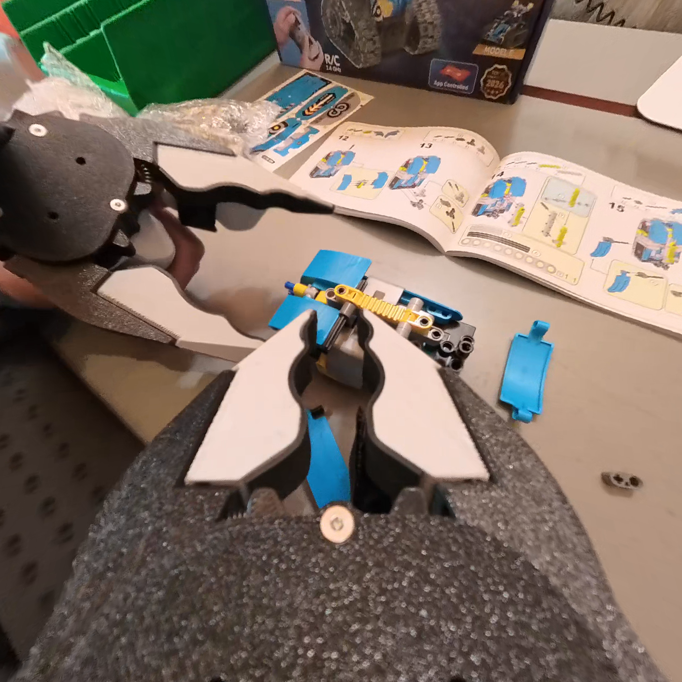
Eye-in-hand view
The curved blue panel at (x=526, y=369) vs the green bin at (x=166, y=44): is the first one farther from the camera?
nope

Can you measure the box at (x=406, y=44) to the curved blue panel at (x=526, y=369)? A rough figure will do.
37 cm

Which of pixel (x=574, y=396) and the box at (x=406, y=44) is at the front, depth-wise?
pixel (x=574, y=396)

